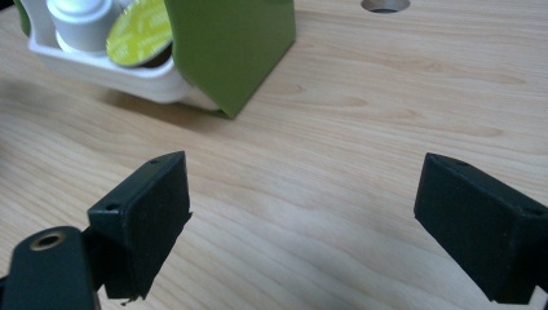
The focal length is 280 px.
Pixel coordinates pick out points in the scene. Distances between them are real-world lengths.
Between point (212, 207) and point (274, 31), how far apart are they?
14.9 centimetres

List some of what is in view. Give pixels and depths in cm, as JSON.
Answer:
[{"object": "white bottle", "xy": [79, 17], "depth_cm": 17.2}, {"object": "yellow-green capsule", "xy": [138, 34], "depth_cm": 15.2}]

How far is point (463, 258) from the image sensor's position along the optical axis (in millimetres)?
74

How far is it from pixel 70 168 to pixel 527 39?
1.205 feet

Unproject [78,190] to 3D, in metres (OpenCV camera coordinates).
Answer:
(-0.129, 0.024, 0.185)

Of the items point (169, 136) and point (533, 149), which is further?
point (169, 136)

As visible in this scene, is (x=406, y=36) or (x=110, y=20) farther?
(x=406, y=36)

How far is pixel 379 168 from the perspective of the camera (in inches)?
6.54

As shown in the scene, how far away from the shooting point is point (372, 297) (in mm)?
123

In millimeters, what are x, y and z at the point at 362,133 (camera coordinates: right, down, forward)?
(59, -14, 185)

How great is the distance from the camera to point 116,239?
60mm

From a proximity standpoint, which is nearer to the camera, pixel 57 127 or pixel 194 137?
pixel 194 137

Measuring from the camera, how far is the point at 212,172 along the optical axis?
7.09 inches

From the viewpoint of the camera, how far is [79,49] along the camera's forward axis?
7.37 inches

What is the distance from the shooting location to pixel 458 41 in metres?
0.24

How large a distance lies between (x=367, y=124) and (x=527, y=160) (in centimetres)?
8.9

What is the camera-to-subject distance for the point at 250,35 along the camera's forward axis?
0.20 metres

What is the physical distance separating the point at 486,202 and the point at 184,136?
18.2cm
